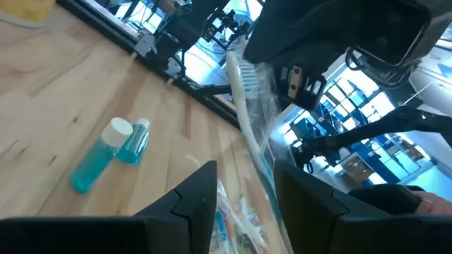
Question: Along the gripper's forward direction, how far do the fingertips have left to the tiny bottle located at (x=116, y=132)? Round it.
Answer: 10 cm more.

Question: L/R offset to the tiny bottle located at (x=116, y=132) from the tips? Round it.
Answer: That's 11 cm left.

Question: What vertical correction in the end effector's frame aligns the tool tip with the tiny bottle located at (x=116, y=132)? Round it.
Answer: Shift 2 cm down.

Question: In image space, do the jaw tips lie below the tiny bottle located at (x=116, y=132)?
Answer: Yes.

